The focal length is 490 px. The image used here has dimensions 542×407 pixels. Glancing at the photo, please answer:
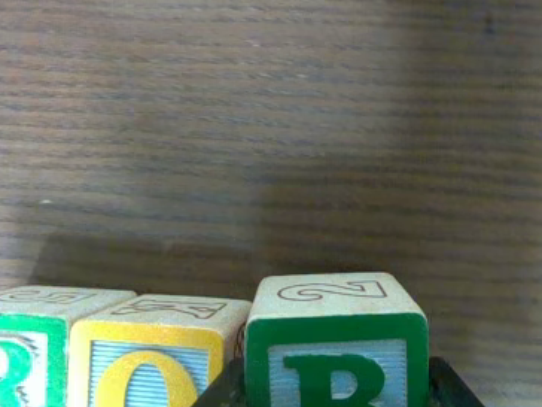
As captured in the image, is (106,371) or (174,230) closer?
(106,371)

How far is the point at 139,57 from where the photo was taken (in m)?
0.124

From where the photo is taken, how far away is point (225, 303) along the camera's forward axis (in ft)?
0.362

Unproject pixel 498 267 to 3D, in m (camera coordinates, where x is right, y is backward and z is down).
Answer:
(0.054, -0.108, 0.015)

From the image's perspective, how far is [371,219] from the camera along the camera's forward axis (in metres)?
0.114

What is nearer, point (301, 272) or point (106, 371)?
point (106, 371)

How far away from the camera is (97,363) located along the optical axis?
91mm

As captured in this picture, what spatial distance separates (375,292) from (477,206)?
39mm

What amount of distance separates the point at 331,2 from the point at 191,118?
44 millimetres

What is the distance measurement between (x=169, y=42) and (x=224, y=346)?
2.96 inches

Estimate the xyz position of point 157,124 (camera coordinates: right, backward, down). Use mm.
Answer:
(-27, -123, -19)

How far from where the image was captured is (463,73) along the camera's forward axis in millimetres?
111

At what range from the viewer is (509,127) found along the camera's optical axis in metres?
0.109

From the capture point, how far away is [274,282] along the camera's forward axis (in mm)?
103

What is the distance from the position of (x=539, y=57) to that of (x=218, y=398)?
0.101m

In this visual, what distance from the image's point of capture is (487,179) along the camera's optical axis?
10.9 centimetres

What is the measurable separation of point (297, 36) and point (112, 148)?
0.053 m

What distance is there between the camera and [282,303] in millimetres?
85

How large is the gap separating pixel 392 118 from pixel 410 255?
3.3 cm

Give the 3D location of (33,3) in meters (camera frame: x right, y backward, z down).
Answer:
(-0.058, -0.129, -0.049)

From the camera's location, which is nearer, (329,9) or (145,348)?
(145,348)
